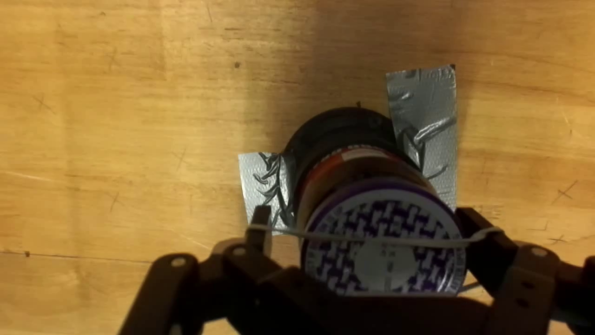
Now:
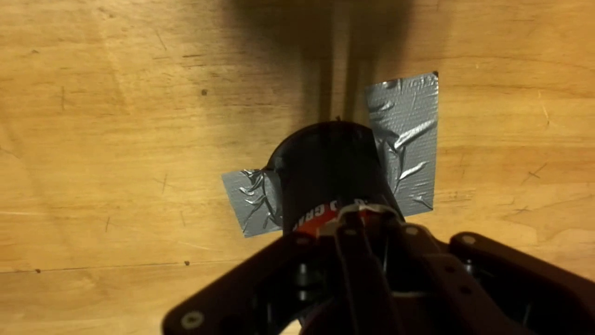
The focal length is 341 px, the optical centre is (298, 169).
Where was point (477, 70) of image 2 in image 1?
[493, 68]
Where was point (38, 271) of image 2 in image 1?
[27, 254]
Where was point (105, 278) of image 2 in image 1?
[92, 274]
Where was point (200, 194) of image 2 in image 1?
[213, 176]
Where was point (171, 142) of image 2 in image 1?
[198, 113]
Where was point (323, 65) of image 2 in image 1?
[348, 48]
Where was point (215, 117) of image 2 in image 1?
[243, 92]
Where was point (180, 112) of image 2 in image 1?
[212, 83]
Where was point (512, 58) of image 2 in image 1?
[526, 58]
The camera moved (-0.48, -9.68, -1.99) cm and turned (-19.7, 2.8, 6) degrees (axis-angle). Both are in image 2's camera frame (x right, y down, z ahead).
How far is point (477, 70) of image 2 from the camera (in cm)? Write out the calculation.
In image 1: (493, 68)
Lens distortion: small
Corrected for the turn = (493, 68) rotated by (19.7, -2.8, -6) degrees = (487, -99)
Shift in y = -99 − 70 = -169 px
Pixels from centre = -99 − 169 = -268 px
Depth = (focal length × move down − pixels from centre × move ahead) ÷ shift = (341 × (-9.68) − (-268) × (-1.99)) ÷ (-169) = (-3300.88 − 533.32) ÷ (-169) = -3834.2 ÷ (-169) = 22.7 cm
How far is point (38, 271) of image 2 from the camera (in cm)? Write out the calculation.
In image 1: (27, 254)
Lens distortion: small
Corrected for the turn = (27, 254) rotated by (19.7, -2.8, -6) degrees = (15, 165)
Shift in y = 165 − 271 = -106 px
Pixels from centre = 165 − 169 = -4 px
Depth = (focal length × move down − pixels from centre × move ahead) ÷ shift = (341 × (-9.68) − (-4) × (-1.99)) ÷ (-106) = (-3300.88 − 7.96) ÷ (-106) = -3308.84 ÷ (-106) = 31.2 cm
